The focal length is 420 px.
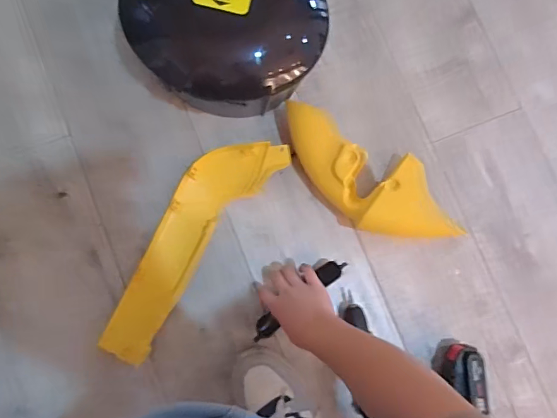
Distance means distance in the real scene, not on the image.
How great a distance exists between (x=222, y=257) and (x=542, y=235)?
58.6 cm

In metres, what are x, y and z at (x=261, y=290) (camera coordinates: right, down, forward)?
(-0.026, 0.128, 0.665)

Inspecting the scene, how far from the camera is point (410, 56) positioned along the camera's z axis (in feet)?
2.604

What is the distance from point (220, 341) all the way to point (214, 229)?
0.181 metres

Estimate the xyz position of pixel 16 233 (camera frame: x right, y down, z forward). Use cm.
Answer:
(-42.7, 4.1, 68.9)

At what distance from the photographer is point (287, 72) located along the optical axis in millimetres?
702

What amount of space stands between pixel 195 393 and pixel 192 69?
1.680 feet

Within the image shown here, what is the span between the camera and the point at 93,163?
72.0cm

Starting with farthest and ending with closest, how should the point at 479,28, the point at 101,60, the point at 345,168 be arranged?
the point at 479,28, the point at 101,60, the point at 345,168

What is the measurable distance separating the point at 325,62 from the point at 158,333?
21.38 inches

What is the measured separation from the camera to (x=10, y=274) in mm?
667

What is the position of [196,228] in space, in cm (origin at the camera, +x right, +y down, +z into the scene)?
(-13.5, 3.2, 69.9)

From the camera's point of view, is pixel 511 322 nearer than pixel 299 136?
No

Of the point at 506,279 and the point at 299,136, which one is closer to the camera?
the point at 299,136

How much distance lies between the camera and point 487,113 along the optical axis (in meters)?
0.800

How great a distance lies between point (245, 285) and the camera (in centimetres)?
70.5

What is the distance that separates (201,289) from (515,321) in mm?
552

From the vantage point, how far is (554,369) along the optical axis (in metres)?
0.744

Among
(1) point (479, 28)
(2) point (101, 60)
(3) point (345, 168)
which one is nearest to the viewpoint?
(3) point (345, 168)

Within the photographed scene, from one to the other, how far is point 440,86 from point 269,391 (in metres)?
0.617

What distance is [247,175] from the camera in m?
0.715

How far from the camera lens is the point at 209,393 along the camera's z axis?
663 millimetres

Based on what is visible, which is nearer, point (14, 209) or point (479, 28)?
point (14, 209)
